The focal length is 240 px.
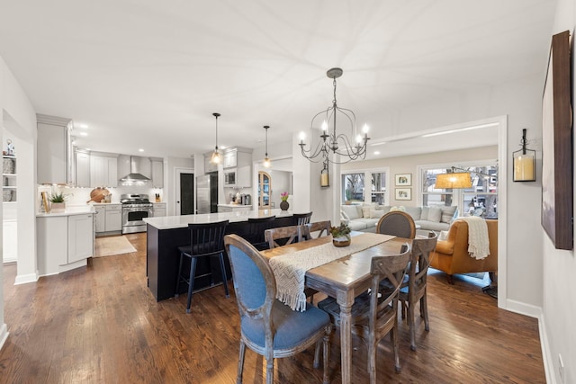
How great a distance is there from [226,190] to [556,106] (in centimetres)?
610

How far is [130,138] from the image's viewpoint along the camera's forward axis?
5027 mm

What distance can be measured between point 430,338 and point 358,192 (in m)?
6.61

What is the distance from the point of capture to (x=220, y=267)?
2.94 metres

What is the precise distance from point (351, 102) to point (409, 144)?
123 inches

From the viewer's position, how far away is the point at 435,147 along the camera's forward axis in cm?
588

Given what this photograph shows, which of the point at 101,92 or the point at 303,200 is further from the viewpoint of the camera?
the point at 303,200

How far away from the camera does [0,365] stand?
1707mm

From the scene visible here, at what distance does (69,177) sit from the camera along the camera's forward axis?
12.6 feet

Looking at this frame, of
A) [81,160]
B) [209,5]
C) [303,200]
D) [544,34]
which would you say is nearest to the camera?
[209,5]

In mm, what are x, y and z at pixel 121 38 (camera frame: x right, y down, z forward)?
(-1254, -1156, 1808)

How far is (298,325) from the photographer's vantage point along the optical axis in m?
1.40

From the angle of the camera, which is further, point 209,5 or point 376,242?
point 376,242

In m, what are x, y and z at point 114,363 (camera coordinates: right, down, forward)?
(-1.24, 1.23, 1.73)

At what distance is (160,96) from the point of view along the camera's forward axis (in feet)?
9.55

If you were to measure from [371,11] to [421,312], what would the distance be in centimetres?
246

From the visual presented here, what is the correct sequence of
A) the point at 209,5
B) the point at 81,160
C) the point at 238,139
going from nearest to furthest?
the point at 209,5 < the point at 238,139 < the point at 81,160

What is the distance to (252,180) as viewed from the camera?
6082 millimetres

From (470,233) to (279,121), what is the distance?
3.10 m

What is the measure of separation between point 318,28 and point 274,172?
838 cm

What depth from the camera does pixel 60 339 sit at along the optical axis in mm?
1997

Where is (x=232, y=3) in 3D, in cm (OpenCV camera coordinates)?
(-34, -117, 149)

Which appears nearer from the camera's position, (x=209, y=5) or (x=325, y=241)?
(x=209, y=5)
